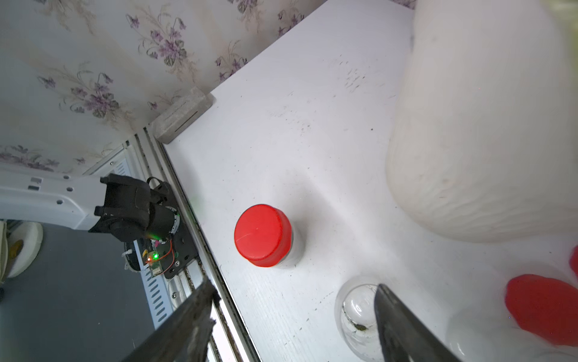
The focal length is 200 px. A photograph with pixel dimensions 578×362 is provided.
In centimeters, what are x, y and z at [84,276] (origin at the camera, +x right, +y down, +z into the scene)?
(-44.4, 19.2, 43.4)

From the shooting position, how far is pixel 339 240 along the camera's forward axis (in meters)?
0.35

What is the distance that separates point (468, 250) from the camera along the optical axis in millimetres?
299

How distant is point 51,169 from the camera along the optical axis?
51.8cm

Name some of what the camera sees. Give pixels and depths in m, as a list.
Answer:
- table [312, 157]: 0.419 m
- red cap [263, 235]: 0.242 m

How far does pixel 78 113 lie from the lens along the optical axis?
0.48m

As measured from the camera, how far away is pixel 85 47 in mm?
420

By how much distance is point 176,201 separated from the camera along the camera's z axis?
45.2 centimetres

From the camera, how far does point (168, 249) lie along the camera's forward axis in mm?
402

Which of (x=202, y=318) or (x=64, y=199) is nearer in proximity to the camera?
(x=202, y=318)

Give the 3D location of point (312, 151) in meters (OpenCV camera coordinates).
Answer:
(0.045, -0.056, 0.425)

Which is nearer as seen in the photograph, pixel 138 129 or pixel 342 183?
pixel 342 183

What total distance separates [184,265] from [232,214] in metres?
0.12

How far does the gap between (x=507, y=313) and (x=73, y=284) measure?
0.77 metres

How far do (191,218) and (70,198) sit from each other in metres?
0.20

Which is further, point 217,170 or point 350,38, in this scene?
point 350,38

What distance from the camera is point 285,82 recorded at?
0.52 metres

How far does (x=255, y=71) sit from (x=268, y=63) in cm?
4.0
